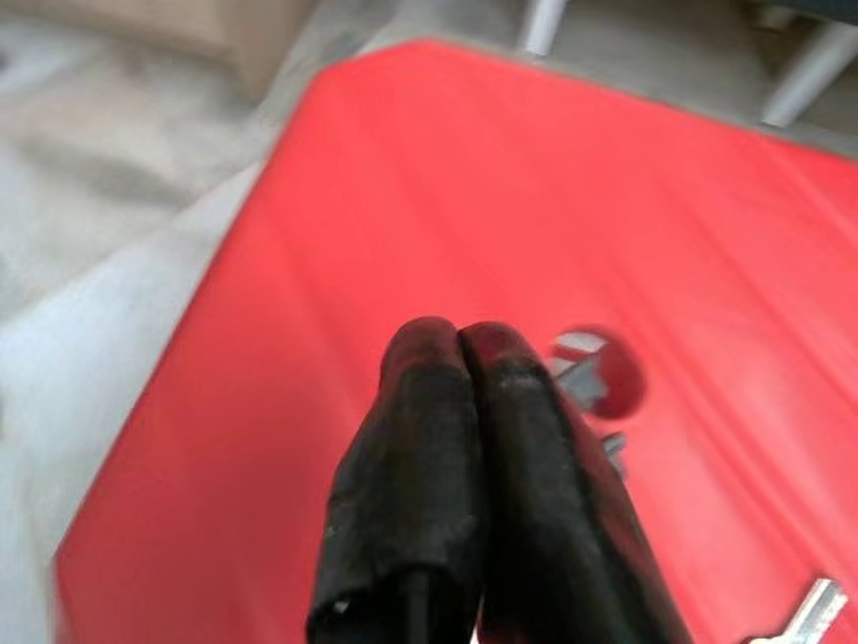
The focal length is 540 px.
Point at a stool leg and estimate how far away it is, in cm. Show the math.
Location: (829, 43)
Endpoints: (794, 59), (824, 87)
Size in pixels = sqrt((824 - 794)**2 + (87 - 59)**2) = 41 px
Actual size ~ 6.3 cm
Distance = focal length * actual size / size in pixels = 540 * 6.3 / 41 = 83.0 cm
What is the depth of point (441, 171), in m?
0.189
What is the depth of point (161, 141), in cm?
73.4
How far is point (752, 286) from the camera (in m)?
0.179
